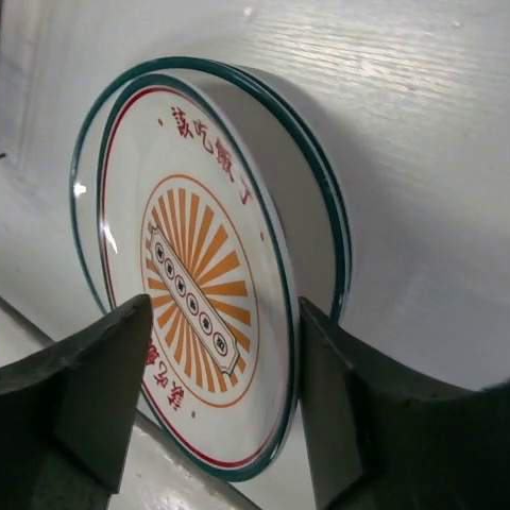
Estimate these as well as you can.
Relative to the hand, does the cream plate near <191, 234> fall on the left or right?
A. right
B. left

B

